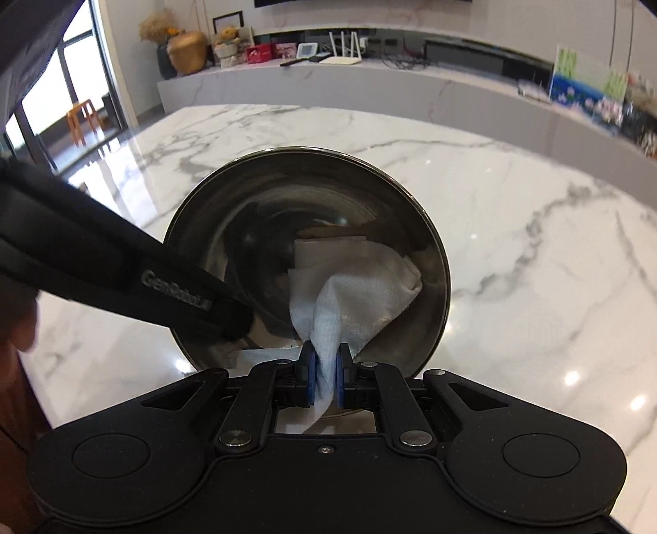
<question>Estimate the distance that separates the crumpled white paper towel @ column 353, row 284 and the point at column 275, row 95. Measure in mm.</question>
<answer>Around 1694 mm.</answer>
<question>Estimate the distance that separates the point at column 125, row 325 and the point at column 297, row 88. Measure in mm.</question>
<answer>Around 1554 mm.</answer>
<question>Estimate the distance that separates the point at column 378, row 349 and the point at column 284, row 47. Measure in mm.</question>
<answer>Around 1969 mm.</answer>
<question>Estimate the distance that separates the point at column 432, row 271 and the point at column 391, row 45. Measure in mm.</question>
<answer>Around 1630 mm.</answer>
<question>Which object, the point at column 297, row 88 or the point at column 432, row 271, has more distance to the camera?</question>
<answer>Farther: the point at column 297, row 88</answer>
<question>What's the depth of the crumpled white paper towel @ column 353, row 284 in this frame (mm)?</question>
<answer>The crumpled white paper towel @ column 353, row 284 sits about 137 mm away.</answer>
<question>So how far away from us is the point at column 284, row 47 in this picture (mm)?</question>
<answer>Looks like 1476 mm.</answer>
